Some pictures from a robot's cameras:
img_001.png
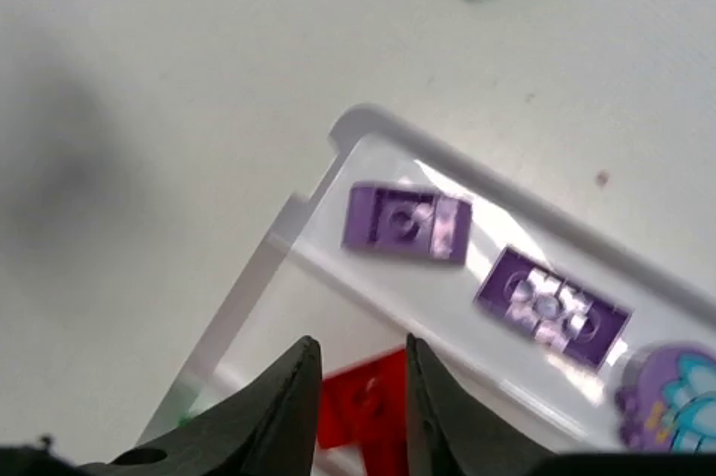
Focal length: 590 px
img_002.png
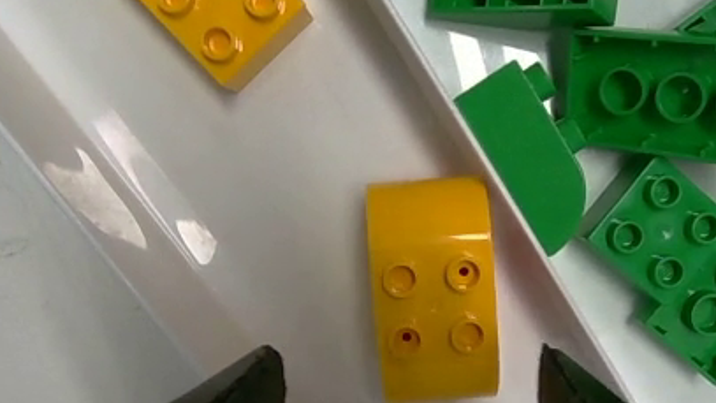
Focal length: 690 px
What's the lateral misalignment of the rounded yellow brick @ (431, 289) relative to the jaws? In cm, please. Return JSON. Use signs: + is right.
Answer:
{"right_cm": 0.4}
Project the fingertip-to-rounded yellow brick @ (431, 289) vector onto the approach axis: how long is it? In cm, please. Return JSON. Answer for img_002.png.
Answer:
{"estimate_cm": 3.1}
